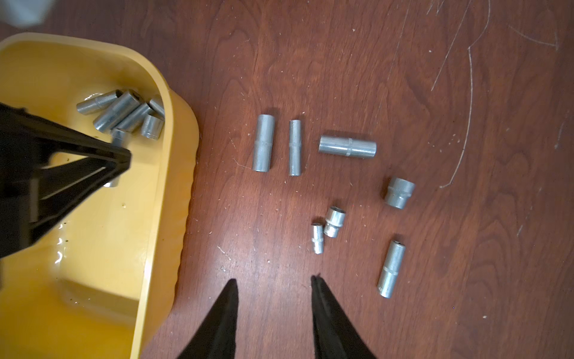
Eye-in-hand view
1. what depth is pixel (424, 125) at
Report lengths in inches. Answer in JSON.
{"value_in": 7.0}
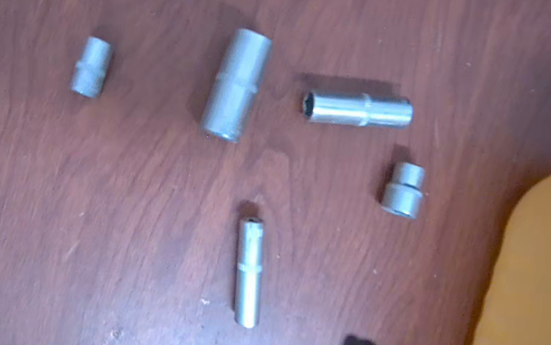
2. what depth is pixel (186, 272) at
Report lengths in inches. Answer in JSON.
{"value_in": 7.9}
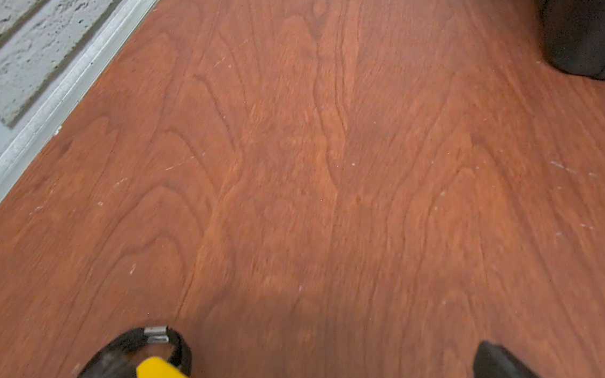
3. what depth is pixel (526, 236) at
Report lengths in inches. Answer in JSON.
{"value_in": 7.1}
